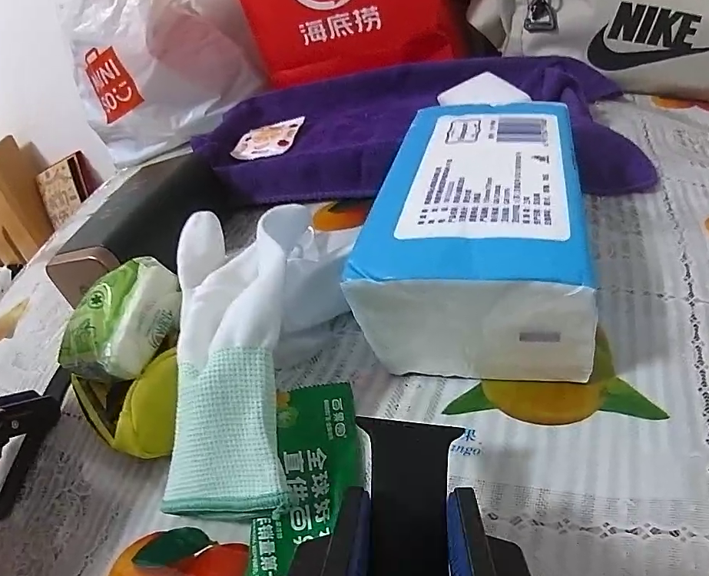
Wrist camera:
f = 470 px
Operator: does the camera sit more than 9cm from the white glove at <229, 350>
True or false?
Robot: true
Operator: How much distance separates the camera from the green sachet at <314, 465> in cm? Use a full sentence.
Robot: From the lens, the green sachet at <314, 465> is about 16.2cm away.
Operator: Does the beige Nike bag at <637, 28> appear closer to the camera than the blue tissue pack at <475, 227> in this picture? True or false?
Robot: false
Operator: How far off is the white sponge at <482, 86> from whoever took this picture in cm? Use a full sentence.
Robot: Along the camera's viewing axis, the white sponge at <482, 86> is 33.6cm out.
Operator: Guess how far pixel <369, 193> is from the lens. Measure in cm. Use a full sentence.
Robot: Pixel <369, 193> sits 31.2cm from the camera.
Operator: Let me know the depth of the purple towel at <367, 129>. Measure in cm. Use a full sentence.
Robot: The depth at the purple towel at <367, 129> is 41.1cm.
